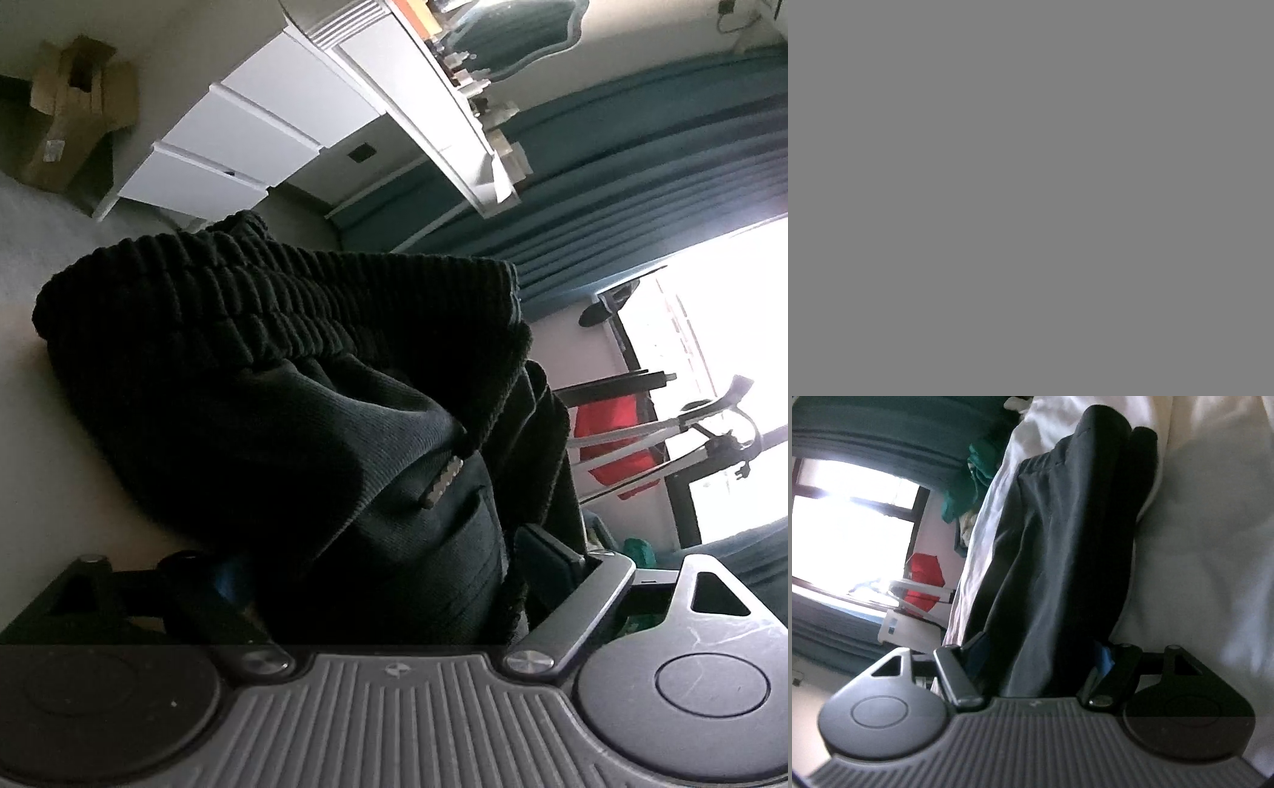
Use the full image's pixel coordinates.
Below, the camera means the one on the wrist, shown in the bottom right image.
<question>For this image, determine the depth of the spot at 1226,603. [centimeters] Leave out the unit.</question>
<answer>7.7</answer>
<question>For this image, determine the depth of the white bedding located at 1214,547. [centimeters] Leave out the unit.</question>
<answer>8.8</answer>
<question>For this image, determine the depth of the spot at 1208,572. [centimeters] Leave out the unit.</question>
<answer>8.9</answer>
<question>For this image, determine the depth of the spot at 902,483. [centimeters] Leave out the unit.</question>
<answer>139.0</answer>
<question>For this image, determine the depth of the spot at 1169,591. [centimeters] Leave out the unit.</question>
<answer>10.8</answer>
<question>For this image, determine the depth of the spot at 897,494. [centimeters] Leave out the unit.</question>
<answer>142.0</answer>
